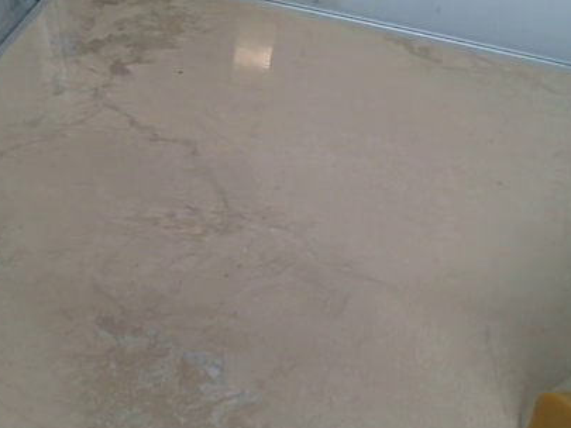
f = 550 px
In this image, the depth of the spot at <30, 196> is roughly 12.9 inches.
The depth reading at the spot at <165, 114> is 15.5 inches.
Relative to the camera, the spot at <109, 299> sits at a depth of 11.6 inches.
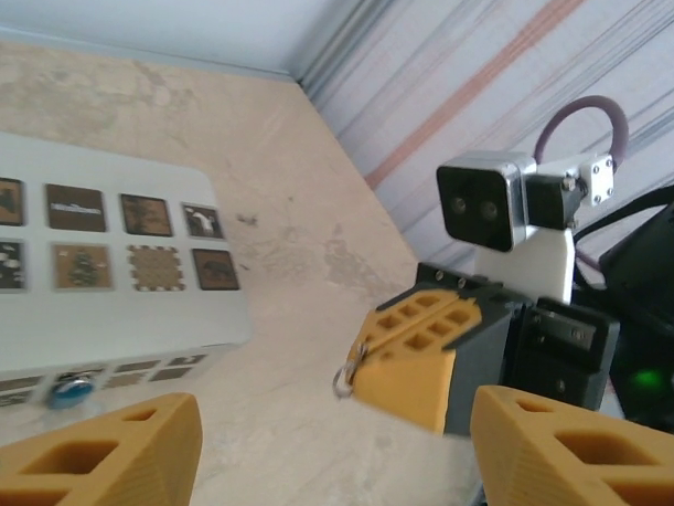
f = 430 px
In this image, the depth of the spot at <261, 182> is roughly 23.8 inches.
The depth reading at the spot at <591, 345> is 7.1 inches.
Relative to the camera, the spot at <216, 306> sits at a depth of 13.4 inches.
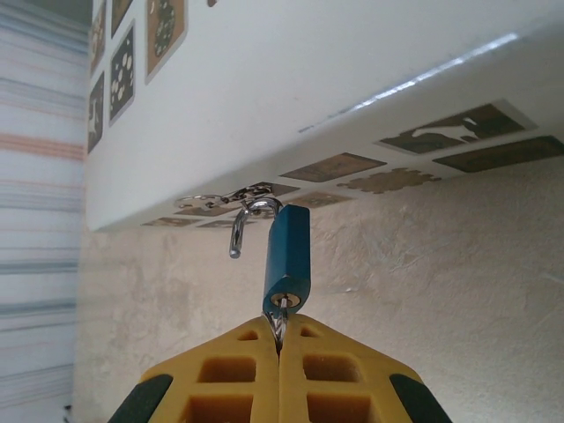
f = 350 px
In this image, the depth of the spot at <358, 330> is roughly 6.0 inches.
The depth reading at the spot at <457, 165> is 4.1 inches.
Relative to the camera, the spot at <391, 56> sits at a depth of 2.2 inches.
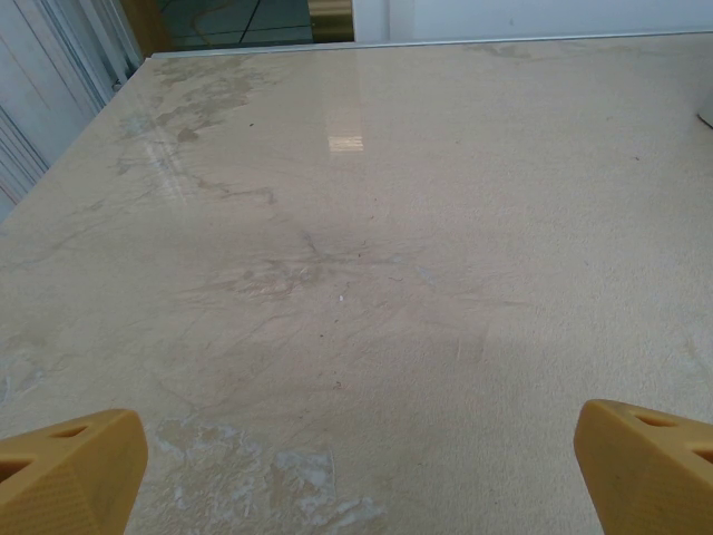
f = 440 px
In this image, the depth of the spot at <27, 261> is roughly 9.6 inches.
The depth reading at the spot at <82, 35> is 15.7 inches.
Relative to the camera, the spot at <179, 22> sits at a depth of 96.1 inches.
